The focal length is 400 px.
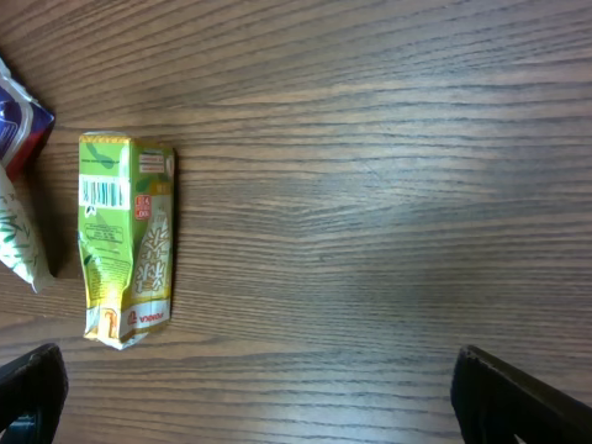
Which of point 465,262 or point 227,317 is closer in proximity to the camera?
point 465,262

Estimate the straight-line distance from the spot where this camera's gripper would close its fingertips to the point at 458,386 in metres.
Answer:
0.047

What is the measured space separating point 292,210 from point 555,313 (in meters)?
0.153

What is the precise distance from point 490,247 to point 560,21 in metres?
0.119

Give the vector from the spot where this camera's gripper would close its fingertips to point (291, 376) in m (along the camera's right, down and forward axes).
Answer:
(0.006, 0.069, 0.173)

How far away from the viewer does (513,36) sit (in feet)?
0.718

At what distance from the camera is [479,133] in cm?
22.7

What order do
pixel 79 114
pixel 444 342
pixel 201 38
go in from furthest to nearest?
1. pixel 79 114
2. pixel 201 38
3. pixel 444 342

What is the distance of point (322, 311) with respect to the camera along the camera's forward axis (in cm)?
25.8

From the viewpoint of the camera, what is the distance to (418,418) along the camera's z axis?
247 millimetres

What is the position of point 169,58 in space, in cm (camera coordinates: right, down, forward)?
(-9.0, -11.6, 27.5)

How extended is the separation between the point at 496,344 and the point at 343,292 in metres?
0.087

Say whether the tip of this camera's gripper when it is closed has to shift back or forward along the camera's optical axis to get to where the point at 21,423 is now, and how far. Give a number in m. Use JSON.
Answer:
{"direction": "back", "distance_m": 0.019}

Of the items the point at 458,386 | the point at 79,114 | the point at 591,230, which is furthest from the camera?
the point at 79,114

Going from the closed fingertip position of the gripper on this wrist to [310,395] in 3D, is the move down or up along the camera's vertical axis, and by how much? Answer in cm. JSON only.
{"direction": "down", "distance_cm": 8.0}

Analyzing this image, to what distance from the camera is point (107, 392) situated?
314 mm

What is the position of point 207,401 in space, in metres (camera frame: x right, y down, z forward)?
(-0.065, 0.132, 0.288)

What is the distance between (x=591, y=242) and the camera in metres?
0.217

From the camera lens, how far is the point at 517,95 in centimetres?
22.1

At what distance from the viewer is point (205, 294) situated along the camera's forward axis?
0.281 metres

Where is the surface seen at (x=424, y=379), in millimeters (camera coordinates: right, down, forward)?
(75, 93, 244)

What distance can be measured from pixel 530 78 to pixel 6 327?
0.443 metres

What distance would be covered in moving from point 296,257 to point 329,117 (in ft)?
0.295

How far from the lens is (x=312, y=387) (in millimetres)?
264

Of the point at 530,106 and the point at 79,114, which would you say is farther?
the point at 79,114

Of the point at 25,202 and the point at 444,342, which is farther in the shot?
the point at 25,202

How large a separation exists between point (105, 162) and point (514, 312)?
0.247m
